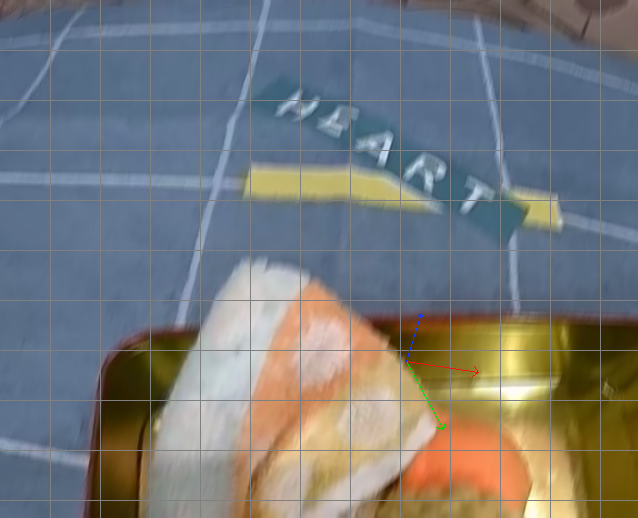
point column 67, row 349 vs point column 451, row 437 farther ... point column 67, row 349
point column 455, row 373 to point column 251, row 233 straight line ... 4 inches
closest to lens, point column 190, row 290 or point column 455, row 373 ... point column 455, row 373
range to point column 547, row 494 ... 6 inches
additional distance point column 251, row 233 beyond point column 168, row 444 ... 5 inches
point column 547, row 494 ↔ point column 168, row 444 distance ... 5 inches
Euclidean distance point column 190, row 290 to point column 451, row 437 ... 4 inches
